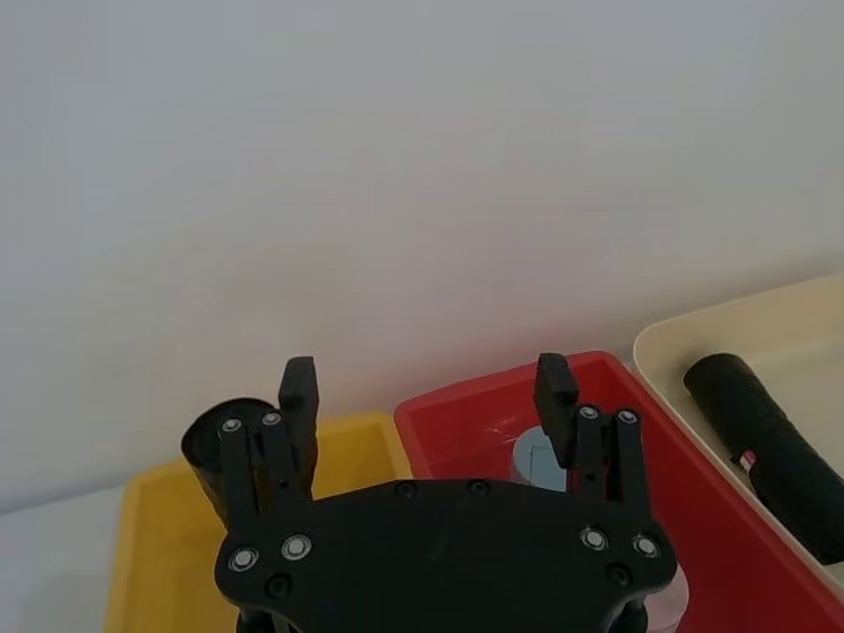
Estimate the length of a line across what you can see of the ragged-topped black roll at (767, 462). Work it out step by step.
Actual size ≈ 5.1 cm
Opposite edges: (749, 478), (801, 435)
Apparent size = √((801 - 749)² + (478 - 435)²) = 67 px
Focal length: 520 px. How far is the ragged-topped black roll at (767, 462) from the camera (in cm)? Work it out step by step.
Depth = focal length · actual size / apparent size = 520 · 5.1 / 67 = 39.6 cm
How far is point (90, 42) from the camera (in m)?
0.253
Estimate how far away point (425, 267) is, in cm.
37.8
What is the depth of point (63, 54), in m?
0.253
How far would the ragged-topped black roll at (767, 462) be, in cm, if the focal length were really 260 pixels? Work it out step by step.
Depth = focal length · actual size / apparent size = 260 · 5.1 / 67 = 19.8 cm
